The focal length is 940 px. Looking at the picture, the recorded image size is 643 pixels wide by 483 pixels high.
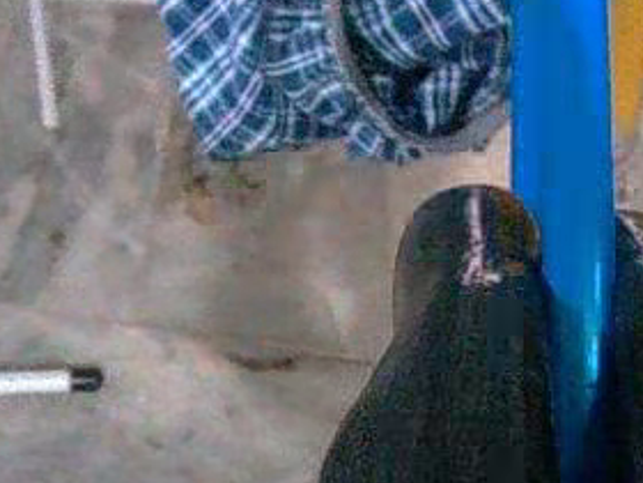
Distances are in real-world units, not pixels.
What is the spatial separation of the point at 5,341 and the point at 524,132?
1.11 metres

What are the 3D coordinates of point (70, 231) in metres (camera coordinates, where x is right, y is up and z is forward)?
(-0.304, 0.015, 1.217)

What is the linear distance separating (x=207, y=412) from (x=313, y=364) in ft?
0.38

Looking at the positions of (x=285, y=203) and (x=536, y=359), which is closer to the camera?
(x=536, y=359)

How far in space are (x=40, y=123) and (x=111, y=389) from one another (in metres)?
0.48

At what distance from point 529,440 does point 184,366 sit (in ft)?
3.30

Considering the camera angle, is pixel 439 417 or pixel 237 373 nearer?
pixel 439 417

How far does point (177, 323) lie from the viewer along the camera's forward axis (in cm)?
108.6

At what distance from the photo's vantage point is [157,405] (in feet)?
3.37

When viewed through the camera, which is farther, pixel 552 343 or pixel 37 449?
pixel 37 449

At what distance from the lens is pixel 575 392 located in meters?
0.07

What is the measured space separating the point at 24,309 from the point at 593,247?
114.2 centimetres

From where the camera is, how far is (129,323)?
110.3 centimetres

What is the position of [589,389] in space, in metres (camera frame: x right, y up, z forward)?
(0.021, -0.012, 0.071)

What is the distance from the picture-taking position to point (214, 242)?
3.766ft

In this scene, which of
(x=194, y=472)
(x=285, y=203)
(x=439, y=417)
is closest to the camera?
(x=439, y=417)

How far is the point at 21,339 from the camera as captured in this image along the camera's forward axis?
1.13 metres

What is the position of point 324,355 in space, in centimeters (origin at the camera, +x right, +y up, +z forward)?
(0.6, -12.1, 101.1)

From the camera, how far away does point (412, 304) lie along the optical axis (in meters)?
0.08

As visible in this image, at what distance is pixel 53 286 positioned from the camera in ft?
3.83

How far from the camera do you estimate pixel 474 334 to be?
0.224 feet

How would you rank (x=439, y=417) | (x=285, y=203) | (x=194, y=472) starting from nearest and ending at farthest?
(x=439, y=417) < (x=194, y=472) < (x=285, y=203)
